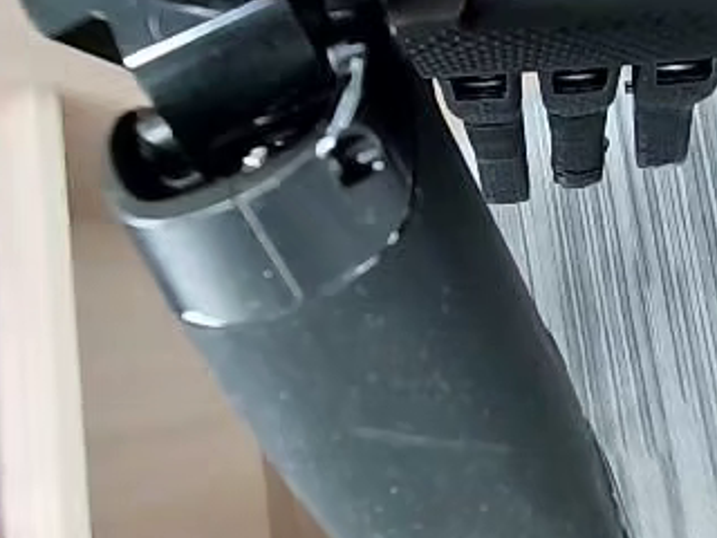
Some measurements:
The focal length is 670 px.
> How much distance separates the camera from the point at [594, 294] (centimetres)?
68
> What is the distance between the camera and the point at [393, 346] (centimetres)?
6
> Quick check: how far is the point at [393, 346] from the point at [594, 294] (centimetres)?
66
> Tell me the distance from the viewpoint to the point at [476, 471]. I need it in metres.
0.07
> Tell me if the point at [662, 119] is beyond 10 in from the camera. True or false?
false
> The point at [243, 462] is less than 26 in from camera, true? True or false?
false
